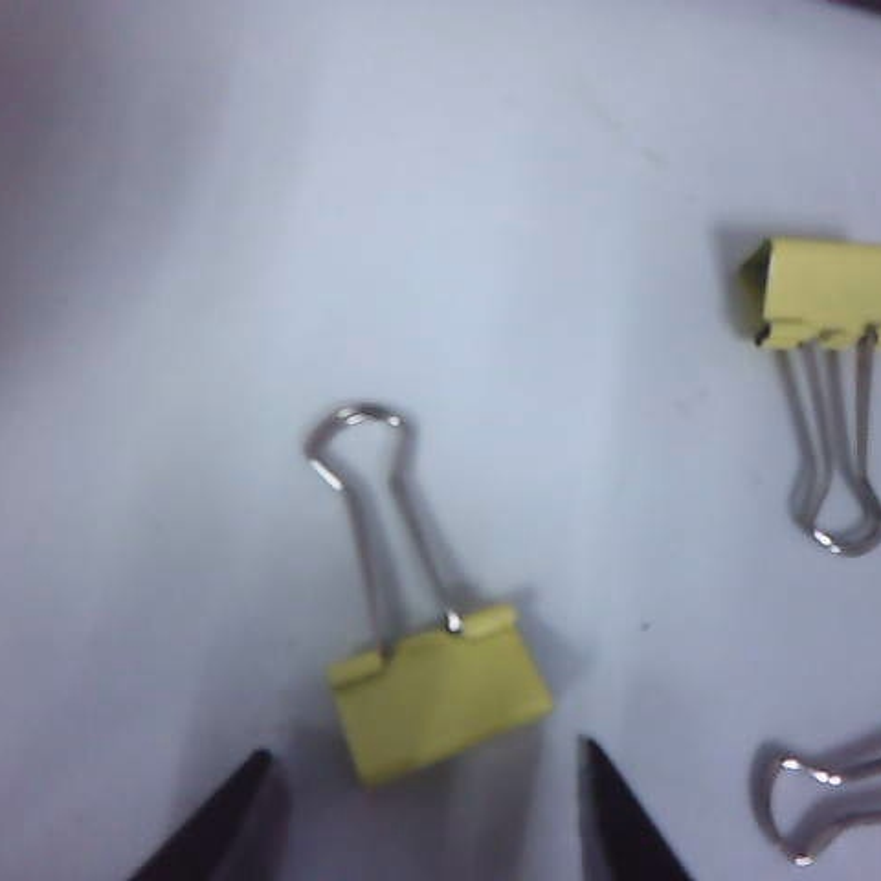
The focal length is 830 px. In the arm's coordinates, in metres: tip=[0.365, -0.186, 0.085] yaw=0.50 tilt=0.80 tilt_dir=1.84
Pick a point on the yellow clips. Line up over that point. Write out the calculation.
Yellow clips: pixel (441, 689)
Going straight down, the gripper lands at: (423, 772)
Offset right in the picture ≈ 0.003 m
Offset up in the picture ≈ 0.009 m
Picture right, in the arm's axes = (cos(yaw), sin(yaw)) = (cos(0.50), sin(0.50)) = (0.878, 0.479)
Picture up, in the arm's axes = (-sin(yaw), cos(yaw)) = (-0.479, 0.878)
Move = offset right * picture right + offset up * picture up = 0.003 * (0.878, 0.479) + 0.009 * (-0.479, 0.878) = (-0.002, 0.009) m
New position = tip + move = (0.365, -0.186) + (-0.002, 0.009) = (0.363, -0.177) m
Distance to move = sqrt((-0.002)^2 + 0.009^2) = 0.009 m
Already lined up (within 0.02 m)? 0.009 < 0.02, so yes
